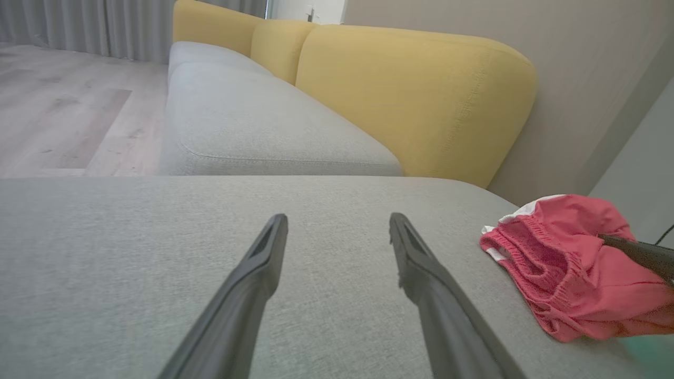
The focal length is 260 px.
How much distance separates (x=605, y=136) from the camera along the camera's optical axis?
609 millimetres

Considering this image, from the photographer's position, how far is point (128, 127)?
1213mm

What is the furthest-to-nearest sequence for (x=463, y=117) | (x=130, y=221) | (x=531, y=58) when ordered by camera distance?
(x=531, y=58), (x=463, y=117), (x=130, y=221)

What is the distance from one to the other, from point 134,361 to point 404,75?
82.7cm

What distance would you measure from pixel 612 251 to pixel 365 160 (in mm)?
452

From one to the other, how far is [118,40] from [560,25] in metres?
3.583

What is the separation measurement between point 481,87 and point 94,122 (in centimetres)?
161.2

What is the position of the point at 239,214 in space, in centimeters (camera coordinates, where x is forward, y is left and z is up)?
(24.5, 9.3, -1.3)

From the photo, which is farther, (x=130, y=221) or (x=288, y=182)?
(x=288, y=182)

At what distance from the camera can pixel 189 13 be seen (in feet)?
6.678

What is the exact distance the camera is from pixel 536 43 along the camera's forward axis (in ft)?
2.360

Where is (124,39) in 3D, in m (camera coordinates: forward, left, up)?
(2.519, 2.196, 1.665)

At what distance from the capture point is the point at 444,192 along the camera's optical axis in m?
0.454

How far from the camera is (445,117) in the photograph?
0.647 meters

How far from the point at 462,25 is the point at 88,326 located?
1.211 metres

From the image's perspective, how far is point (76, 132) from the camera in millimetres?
1047

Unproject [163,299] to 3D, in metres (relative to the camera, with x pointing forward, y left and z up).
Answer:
(0.152, 0.105, -0.060)

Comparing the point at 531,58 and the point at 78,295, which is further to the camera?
the point at 531,58

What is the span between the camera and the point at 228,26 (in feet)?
7.103

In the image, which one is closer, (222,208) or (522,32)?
(222,208)

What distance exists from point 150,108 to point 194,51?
1.418ft

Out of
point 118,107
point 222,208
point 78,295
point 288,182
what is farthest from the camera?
point 118,107

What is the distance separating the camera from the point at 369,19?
1366 millimetres
